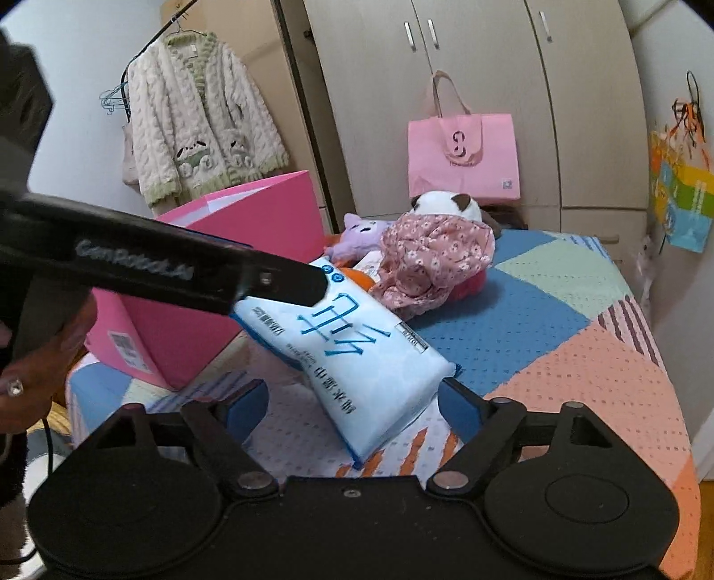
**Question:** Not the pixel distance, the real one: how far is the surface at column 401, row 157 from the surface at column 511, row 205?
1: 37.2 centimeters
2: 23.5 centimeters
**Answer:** 1: 37.2 centimeters

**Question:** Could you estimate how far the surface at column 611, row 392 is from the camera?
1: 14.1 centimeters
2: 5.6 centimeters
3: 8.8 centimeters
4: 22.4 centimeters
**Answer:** 1: 14.1 centimeters

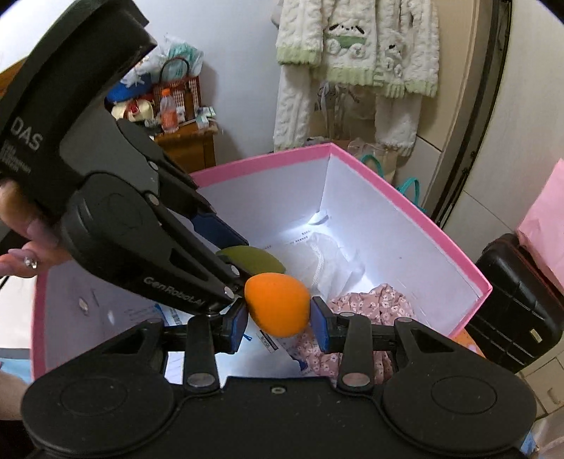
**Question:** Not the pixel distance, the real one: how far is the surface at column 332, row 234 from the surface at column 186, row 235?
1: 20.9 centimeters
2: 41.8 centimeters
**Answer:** 1: 20.9 centimeters

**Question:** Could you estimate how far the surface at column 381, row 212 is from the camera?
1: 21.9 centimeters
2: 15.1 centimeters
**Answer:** 1: 21.9 centimeters

